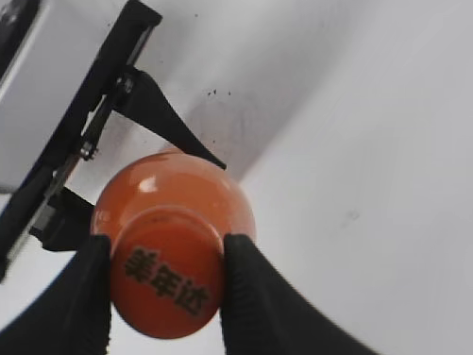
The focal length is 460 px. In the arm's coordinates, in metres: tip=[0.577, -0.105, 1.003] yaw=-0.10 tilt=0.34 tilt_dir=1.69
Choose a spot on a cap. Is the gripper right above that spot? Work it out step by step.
Cap: at (166, 291)
Spot straight below the gripper: (168, 274)
Error right in the image ≈ 0.000 m
Error up in the image ≈ -0.002 m
Image right, in the arm's axes = (cos(yaw), sin(yaw)) = (cos(-0.10), sin(-0.10)) = (0.995, -0.100)
Image up, in the arm's axes = (-sin(yaw), cos(yaw)) = (0.100, 0.995)
Move = error right × image right + error up × image up = 0.000 × (0.995, -0.100) + (-0.002) × (0.100, 0.995) = (0.000, -0.002) m
Target = tip + move = (0.577, -0.105) + (0.000, -0.002) = (0.577, -0.107) m
Length of the move = √(0.000² + (-0.002)²) = 0.002 m
Lined up (within 0.02 m)? 0.002 < 0.02, so yes
